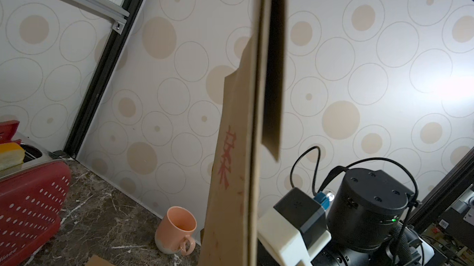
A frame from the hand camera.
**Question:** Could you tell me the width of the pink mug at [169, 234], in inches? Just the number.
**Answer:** 3.9

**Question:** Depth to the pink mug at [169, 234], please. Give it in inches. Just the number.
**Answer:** 23.6

